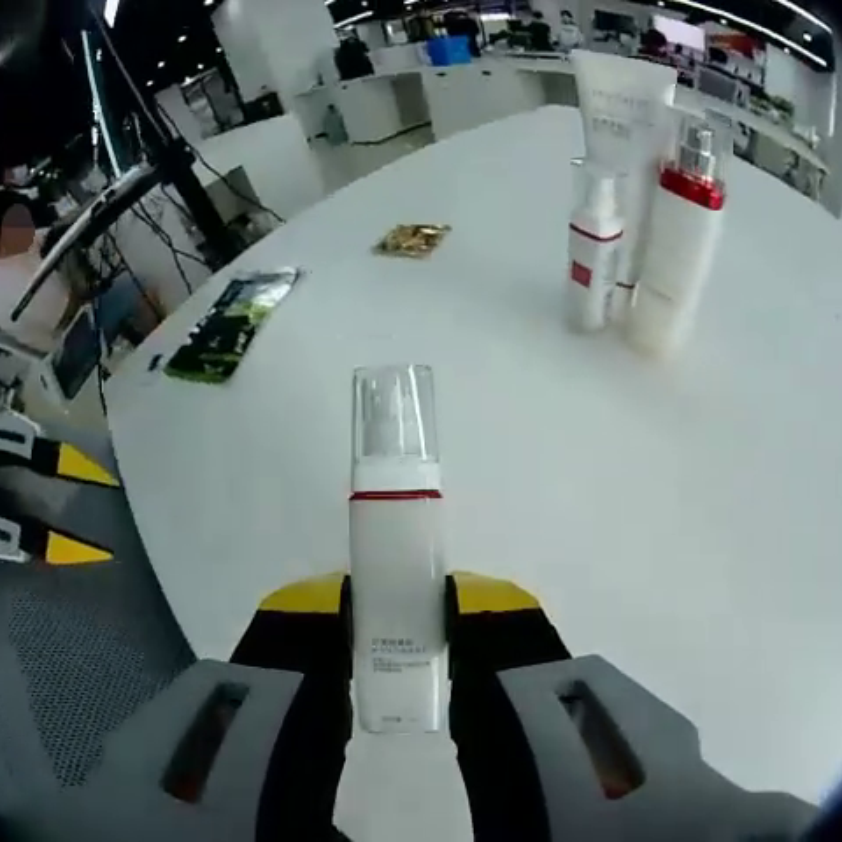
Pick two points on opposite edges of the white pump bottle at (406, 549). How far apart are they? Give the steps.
Physical size ≈ 2.7 cm
Endpoints: (349, 550), (442, 549)
Apparent size = sqrt((442 - 349)^2 + (550 - 549)^2) = 93 px
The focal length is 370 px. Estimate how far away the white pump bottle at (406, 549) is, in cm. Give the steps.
Distance from the camera = focal length * physical size / apparent size = 370 * 2.7 / 93 = 10.7 cm
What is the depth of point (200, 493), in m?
0.238
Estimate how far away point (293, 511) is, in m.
0.215
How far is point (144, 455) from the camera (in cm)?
27.6
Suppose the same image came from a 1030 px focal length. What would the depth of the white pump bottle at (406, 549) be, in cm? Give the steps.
Distance from the camera = focal length * physical size / apparent size = 1030 * 2.7 / 93 = 29.9 cm
